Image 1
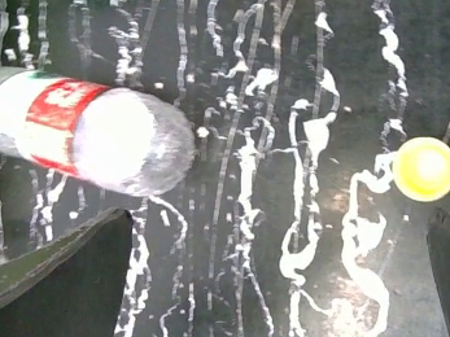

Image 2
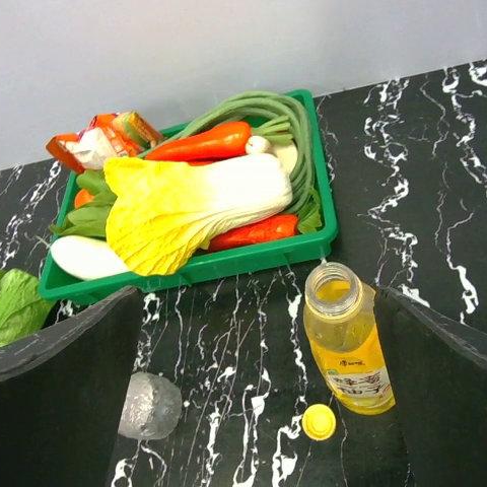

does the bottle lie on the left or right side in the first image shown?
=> left
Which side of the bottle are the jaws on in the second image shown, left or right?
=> right
